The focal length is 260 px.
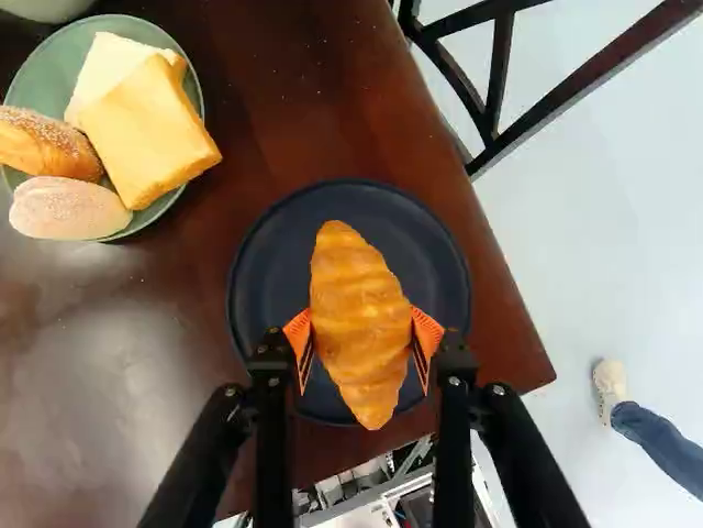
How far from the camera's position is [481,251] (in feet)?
0.945

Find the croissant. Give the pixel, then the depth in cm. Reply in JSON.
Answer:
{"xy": [361, 319], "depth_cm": 15.4}

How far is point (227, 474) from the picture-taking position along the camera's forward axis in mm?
108

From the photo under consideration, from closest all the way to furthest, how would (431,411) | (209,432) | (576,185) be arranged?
(209,432) < (431,411) < (576,185)

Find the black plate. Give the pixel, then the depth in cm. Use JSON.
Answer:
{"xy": [275, 264], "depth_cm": 28.9}

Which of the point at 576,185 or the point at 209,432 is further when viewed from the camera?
the point at 576,185

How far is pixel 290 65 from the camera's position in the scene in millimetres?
293

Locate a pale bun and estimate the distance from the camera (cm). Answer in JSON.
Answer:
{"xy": [67, 210], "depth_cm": 24.7}

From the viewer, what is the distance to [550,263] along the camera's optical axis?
1.007 metres

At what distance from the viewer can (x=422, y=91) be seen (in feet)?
0.950

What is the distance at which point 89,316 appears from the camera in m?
0.301

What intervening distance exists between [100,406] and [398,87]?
50.6 cm

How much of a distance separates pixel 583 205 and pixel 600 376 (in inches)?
26.56

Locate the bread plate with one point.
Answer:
(65,54)

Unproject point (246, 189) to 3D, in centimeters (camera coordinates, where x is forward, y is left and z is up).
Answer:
(29.5, 13.0, 9.6)

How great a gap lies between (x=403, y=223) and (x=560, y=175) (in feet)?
3.508

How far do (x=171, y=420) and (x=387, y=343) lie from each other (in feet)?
0.999

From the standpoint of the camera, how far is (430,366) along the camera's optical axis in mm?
135

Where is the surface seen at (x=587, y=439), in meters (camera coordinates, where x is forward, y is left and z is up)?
(1.024, -0.905, -0.662)

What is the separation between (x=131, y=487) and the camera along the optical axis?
0.990 feet

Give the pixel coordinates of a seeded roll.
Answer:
(43, 145)
